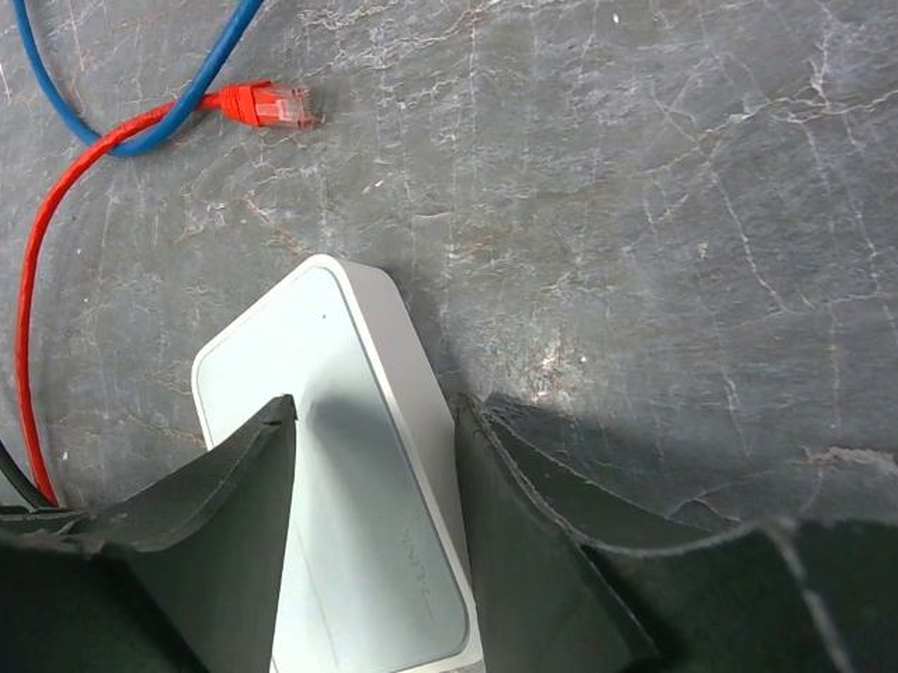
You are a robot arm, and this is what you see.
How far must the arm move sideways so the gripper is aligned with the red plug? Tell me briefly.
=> 38 millimeters left to line up with the red plug.
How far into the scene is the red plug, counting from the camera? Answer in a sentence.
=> I'd say 194 millimeters.
